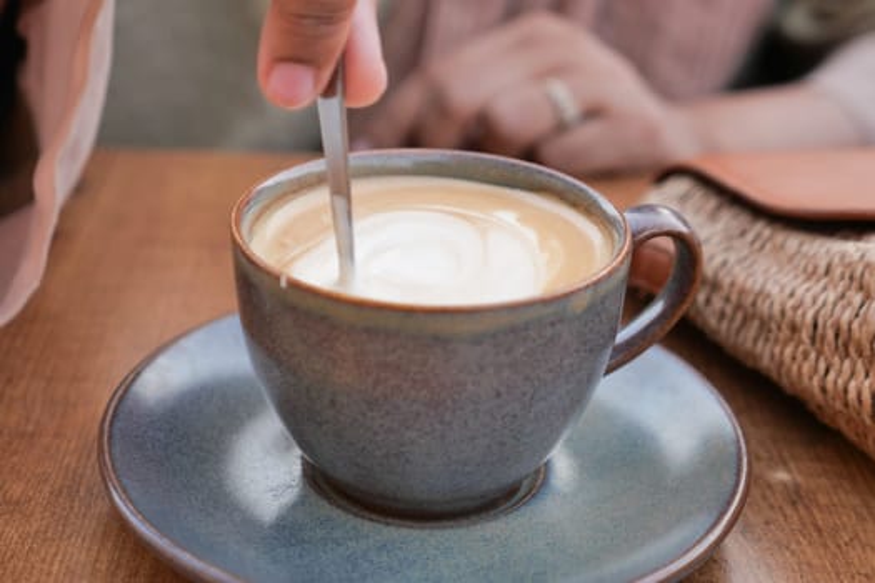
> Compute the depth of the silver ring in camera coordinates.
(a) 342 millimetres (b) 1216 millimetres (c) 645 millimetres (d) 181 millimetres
(c)
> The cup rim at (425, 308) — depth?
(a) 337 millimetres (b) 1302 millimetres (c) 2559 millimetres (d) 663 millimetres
(a)
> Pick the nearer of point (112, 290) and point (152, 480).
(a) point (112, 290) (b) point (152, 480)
(b)
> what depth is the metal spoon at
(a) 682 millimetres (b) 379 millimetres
(b)
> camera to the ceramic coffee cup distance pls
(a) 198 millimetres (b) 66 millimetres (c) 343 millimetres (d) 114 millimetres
(c)
